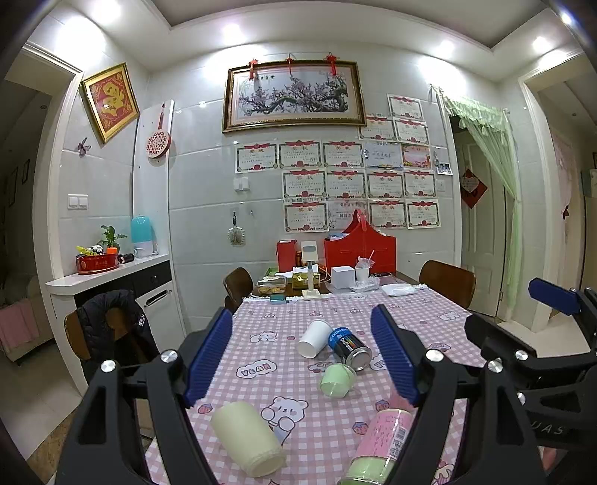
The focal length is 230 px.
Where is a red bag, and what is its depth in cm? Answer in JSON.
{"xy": [360, 248], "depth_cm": 125.5}
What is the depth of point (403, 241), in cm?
146.1
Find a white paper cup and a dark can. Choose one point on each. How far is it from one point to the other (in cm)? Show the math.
White paper cup: pixel (314, 338), depth ≈ 51.9 cm
Dark can: pixel (350, 348), depth ≈ 44.5 cm
Offset in the image plane ≈ 7.1 cm
Depth offset = 51.9 - 44.5 = 7.4 cm
Distance = √(offset in the image plane² + depth offset²) = √(7.1² + 7.4²) = 10.3 cm
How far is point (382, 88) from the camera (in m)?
1.324
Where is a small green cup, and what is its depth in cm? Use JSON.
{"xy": [337, 379], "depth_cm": 36.0}
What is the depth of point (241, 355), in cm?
52.9
